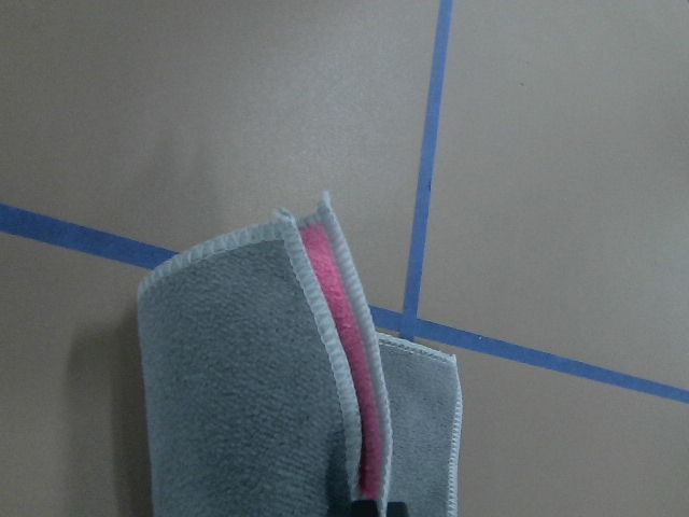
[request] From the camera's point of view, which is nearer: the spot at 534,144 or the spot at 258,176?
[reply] Between the spot at 258,176 and the spot at 534,144, the nearer to the camera turns out to be the spot at 258,176.
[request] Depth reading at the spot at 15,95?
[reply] In camera coordinates, the spot at 15,95 has a depth of 7.6 inches.
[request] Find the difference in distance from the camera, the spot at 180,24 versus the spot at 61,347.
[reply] The difference in camera distance, the spot at 180,24 minus the spot at 61,347, is 1.7 inches.
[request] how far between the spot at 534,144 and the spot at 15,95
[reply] Measured in 3D, the distance from the spot at 534,144 to the spot at 15,95 is 12.0 inches.
